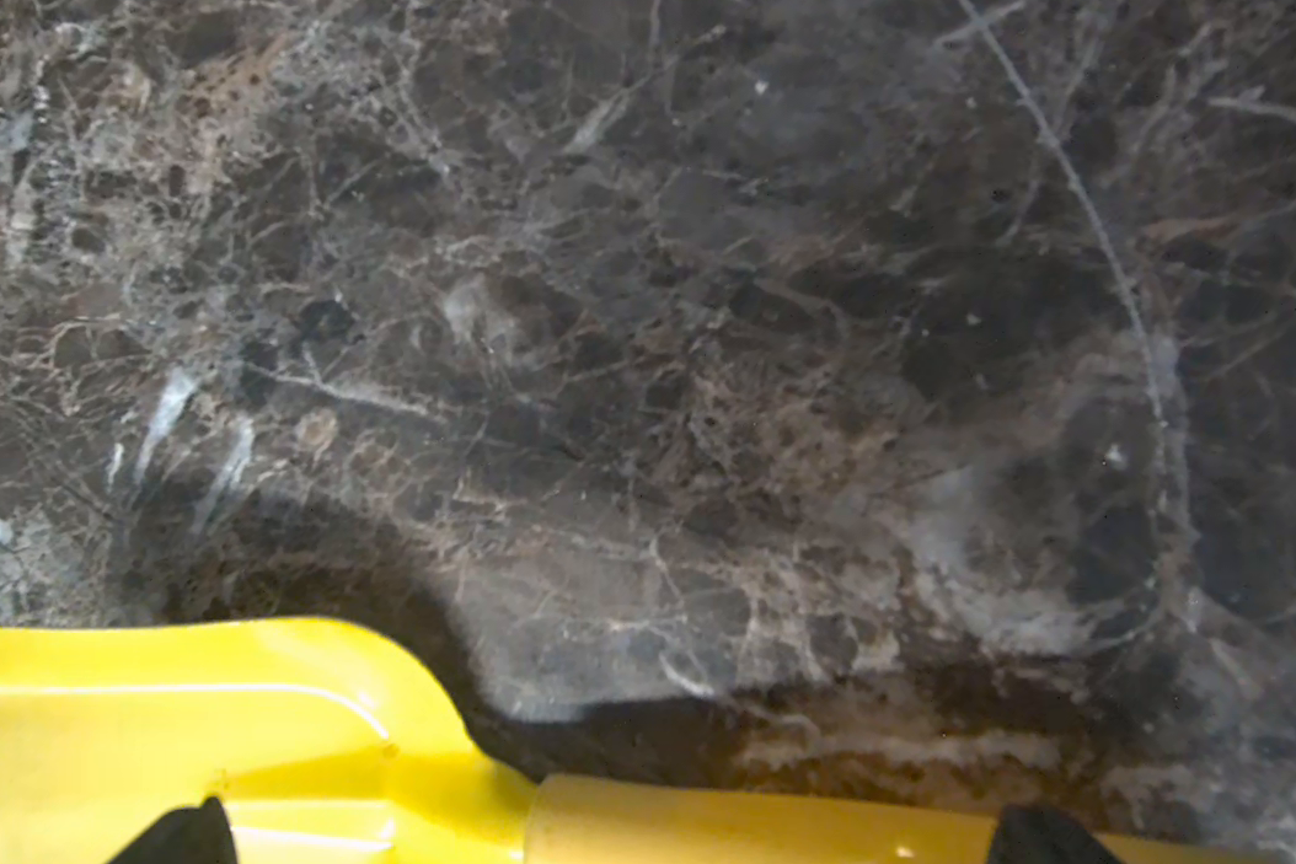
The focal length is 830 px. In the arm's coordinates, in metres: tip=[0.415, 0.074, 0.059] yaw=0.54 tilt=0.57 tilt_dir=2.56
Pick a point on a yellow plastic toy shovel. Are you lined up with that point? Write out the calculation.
Yellow plastic toy shovel: at (225, 734)
Going straight down, the gripper lands at: (679, 701)
Offset right in the picture ~ -0.077 m
Offset up in the picture ~ -0.008 m
Picture right, in the arm's axes = (cos(yaw), sin(yaw)) = (cos(0.54), sin(0.54)) = (0.858, 0.514)
Picture up, in the arm's axes = (-sin(yaw), cos(yaw)) = (-0.514, 0.858)
Move = offset right * picture right + offset up * picture up = -0.077 * (0.858, 0.514) + (-0.008) * (-0.514, 0.858) = (-0.062, -0.046) m
Goal = tip + move = (0.415, 0.074) + (-0.062, -0.046) = (0.353, 0.028) m
Distance to move = sqrt((-0.062)**2 + (-0.046)**2) = 0.077 m
Lined up (within 0.02 m)? 0.077 >= 0.02, so no
